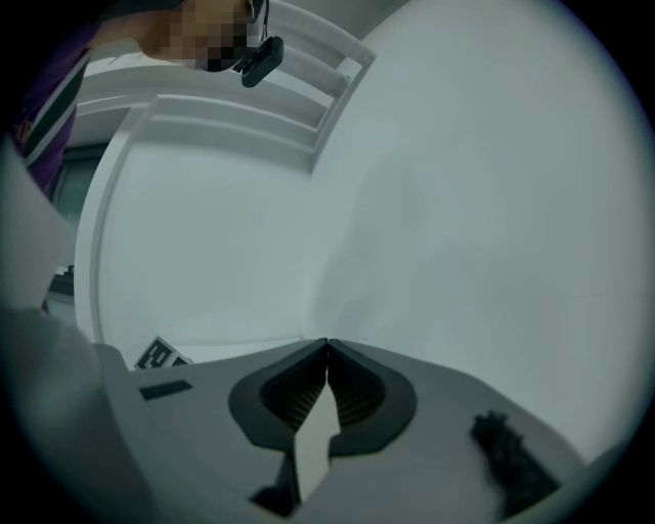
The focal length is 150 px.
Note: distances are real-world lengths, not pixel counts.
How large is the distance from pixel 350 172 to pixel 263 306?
0.631 metres

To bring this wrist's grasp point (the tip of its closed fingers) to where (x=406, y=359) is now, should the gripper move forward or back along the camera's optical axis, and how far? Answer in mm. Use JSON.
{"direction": "back", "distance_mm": 37}

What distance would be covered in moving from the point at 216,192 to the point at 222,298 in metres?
0.437

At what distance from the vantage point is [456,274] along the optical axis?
0.680ft

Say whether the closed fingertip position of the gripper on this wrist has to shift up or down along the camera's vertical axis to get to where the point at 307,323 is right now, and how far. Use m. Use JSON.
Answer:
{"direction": "down", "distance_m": 0.221}

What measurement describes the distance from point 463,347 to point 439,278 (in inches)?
4.78

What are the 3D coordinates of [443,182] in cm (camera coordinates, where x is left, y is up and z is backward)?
(-21.1, 14.4, -22.7)

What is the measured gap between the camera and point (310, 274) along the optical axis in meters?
0.658

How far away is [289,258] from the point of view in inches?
27.75

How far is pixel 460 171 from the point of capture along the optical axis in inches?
7.75

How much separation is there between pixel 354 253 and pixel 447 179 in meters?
0.284

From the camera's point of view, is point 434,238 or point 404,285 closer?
point 434,238

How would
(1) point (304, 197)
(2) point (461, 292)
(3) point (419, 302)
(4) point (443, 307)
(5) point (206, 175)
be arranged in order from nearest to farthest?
(2) point (461, 292) → (4) point (443, 307) → (3) point (419, 302) → (5) point (206, 175) → (1) point (304, 197)

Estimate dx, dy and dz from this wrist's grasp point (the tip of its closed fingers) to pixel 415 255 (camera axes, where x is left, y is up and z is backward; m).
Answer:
(-0.176, 0.065, -0.173)

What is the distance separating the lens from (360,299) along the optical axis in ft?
1.303

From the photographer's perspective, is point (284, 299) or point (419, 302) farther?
point (284, 299)

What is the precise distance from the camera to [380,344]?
0.326 m

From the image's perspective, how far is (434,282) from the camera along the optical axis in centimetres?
24.2

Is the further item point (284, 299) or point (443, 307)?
point (284, 299)

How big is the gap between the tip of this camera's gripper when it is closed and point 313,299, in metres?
0.519

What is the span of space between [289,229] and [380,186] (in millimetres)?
473

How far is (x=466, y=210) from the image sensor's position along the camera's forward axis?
0.639ft

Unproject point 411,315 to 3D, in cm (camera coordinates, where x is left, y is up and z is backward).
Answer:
(-16.4, -10.7, -27.3)

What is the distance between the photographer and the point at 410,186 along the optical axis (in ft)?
0.945

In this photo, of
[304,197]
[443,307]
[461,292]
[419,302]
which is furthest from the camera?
[304,197]

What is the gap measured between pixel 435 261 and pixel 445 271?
0.087 ft

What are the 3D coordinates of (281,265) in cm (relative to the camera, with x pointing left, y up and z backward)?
(21.2, -1.9, -68.5)
